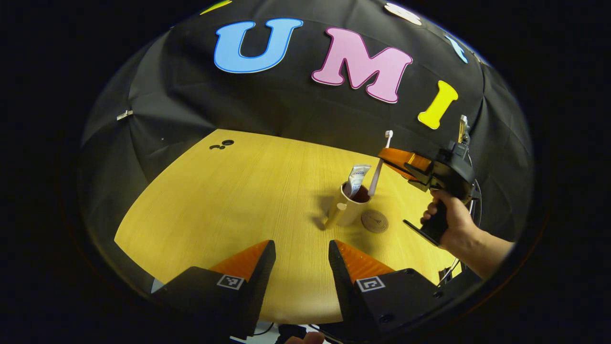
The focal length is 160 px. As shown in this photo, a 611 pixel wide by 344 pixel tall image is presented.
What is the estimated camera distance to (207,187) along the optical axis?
0.385 m

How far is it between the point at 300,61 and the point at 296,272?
691 millimetres

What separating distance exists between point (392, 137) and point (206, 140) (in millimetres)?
853

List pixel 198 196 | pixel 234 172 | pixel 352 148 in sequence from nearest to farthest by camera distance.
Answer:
pixel 198 196, pixel 234 172, pixel 352 148

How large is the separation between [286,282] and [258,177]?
349 millimetres

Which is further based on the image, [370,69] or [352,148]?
[352,148]

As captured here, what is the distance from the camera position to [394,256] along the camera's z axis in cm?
30.1

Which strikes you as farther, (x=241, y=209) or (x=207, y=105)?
(x=207, y=105)

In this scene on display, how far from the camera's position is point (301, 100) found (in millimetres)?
527

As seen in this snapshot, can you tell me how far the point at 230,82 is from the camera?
0.446m

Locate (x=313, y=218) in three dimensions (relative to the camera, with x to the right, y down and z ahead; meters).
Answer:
(0.022, 0.123, 0.379)

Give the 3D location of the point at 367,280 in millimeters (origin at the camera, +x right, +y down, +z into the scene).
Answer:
(40, 75, 69)

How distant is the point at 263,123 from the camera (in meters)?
0.622

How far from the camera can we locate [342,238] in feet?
1.116

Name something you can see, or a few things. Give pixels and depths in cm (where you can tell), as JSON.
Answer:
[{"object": "white toothpaste tube", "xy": [357, 176], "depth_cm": 30.8}, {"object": "round brown coaster", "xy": [374, 221], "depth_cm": 39.7}, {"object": "yellow desktop", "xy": [248, 200], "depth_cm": 38.3}, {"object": "tan cup", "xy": [350, 212], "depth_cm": 33.2}, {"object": "pale toothbrush", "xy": [380, 165]}]

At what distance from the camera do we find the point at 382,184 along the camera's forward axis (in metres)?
0.558

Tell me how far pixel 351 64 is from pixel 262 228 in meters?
0.645

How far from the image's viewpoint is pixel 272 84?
469 mm
